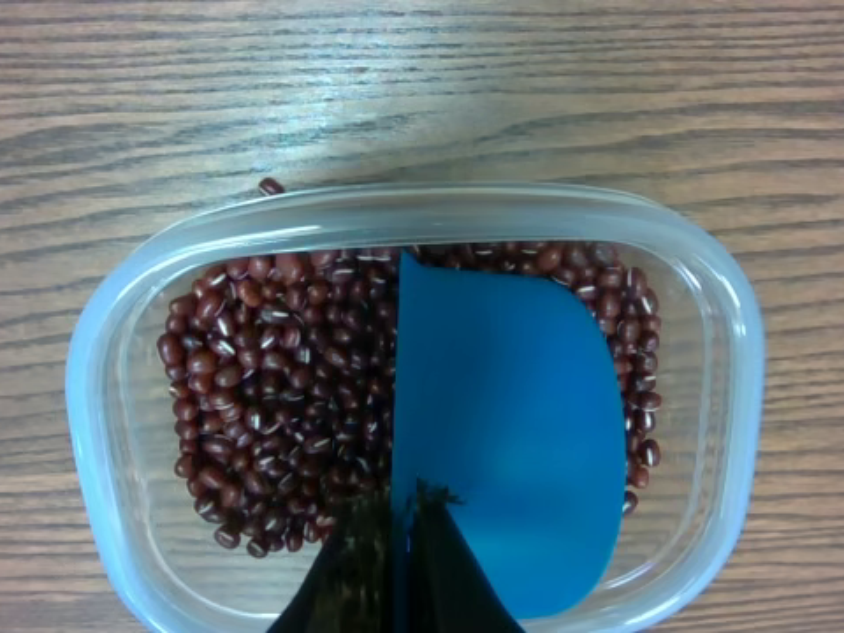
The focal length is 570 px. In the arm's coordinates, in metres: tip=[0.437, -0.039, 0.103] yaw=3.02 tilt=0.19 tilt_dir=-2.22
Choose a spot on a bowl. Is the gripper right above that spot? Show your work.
Bowl: at (711, 310)
Where the gripper would land: (390, 378)
Offset right in the picture ~ 0.074 m
Offset up in the picture ~ 0.024 m
Picture right, in the arm's axes = (cos(yaw), sin(yaw)) = (cos(3.02), sin(3.02)) = (-0.993, 0.121)
Picture up, in the arm's axes = (-sin(yaw), cos(yaw)) = (-0.121, -0.993)
Move = offset right * picture right + offset up * picture up = 0.074 * (-0.993, 0.121) + 0.024 * (-0.121, -0.993) = (-0.076, -0.015) m
New position = tip + move = (0.437, -0.039) + (-0.076, -0.015) = (0.361, -0.054) m
Length of the move = sqrt((-0.076)**2 + (-0.015)**2) = 0.077 m
Lined up (within 0.02 m)? 0.077 >= 0.02, so no
